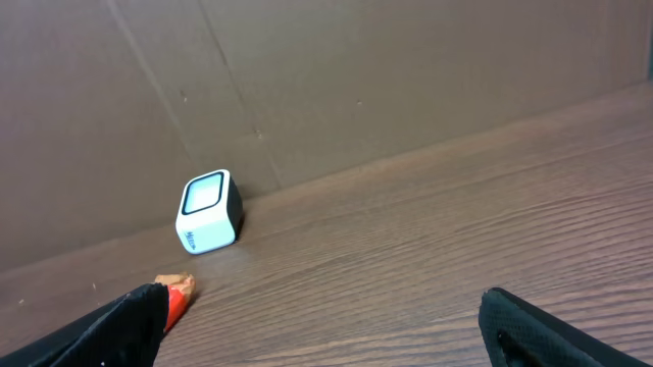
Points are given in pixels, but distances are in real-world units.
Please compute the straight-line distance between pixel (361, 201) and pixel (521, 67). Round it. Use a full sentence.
Measured point to point, pixel (361, 201) and pixel (521, 67) are 35 cm apart.
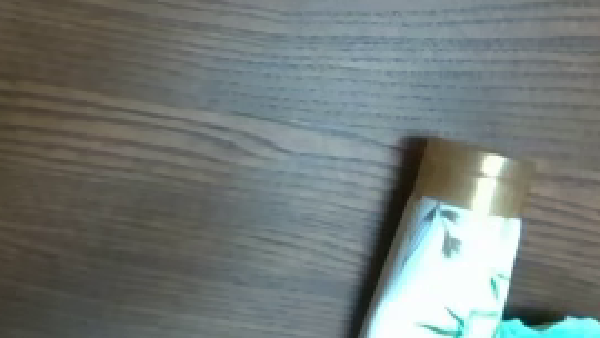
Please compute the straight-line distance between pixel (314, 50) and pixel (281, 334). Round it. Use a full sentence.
Measured point to point, pixel (314, 50) and pixel (281, 334) are 14 cm apart.
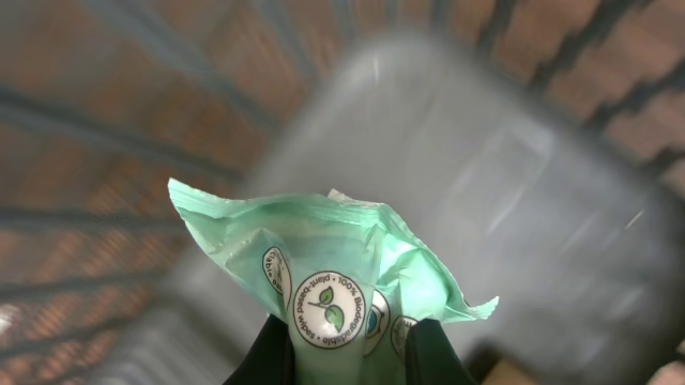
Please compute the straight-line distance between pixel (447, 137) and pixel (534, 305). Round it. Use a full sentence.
Measured point to point, pixel (447, 137) and pixel (534, 305) are 11 cm apart.
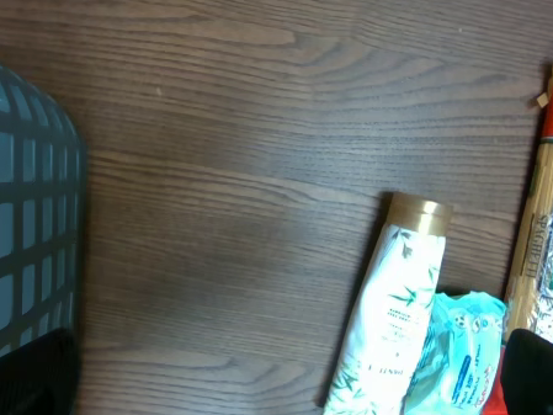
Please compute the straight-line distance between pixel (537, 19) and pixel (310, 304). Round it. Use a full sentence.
Measured point to point, pixel (537, 19) and pixel (310, 304) are 32 cm apart.
